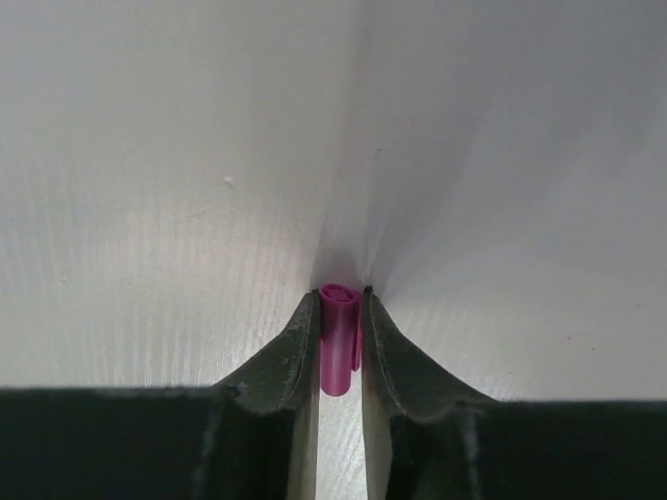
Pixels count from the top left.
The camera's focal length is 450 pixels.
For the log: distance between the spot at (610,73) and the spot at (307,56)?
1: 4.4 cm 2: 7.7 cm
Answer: 2
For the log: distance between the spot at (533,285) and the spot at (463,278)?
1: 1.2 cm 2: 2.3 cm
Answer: 2
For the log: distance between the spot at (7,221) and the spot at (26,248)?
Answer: 1.0 cm
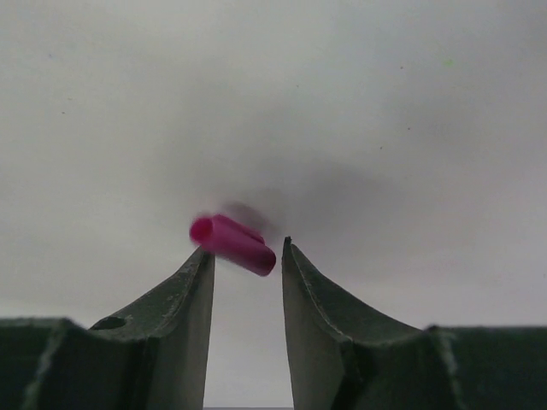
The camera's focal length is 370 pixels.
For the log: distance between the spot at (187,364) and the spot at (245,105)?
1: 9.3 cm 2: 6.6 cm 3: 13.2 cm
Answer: 2
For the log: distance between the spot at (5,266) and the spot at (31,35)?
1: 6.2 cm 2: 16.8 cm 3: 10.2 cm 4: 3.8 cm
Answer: 3
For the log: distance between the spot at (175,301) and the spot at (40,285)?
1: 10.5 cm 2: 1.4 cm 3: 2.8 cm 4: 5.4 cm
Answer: 1
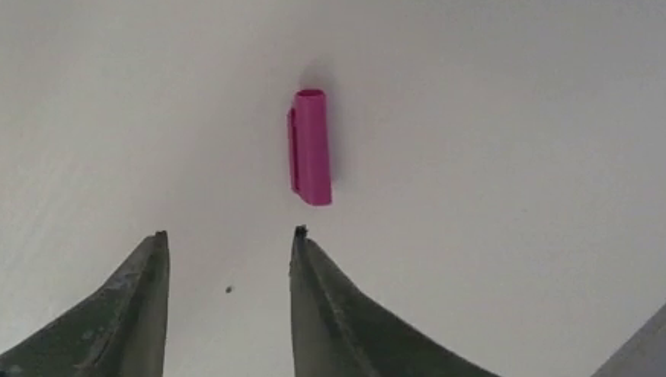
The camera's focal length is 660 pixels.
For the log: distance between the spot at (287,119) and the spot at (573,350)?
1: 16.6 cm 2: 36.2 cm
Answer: 1
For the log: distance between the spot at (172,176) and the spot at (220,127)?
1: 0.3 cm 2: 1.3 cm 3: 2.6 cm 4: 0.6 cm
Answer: 3
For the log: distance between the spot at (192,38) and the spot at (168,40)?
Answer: 0.8 cm
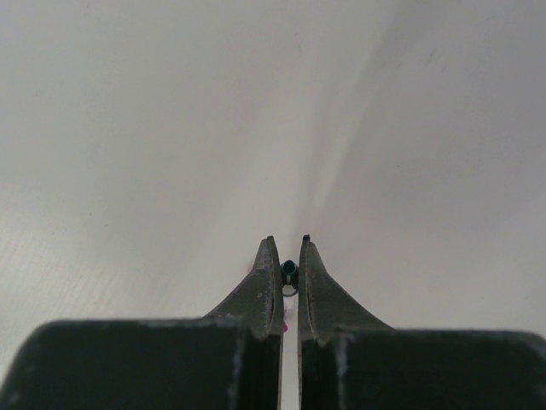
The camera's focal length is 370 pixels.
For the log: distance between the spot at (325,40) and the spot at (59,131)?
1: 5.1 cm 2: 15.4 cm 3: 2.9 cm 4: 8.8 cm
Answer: 2
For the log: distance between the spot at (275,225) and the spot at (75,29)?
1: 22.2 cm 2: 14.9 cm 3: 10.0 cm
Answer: 2
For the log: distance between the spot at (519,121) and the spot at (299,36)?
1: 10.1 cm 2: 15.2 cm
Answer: 2
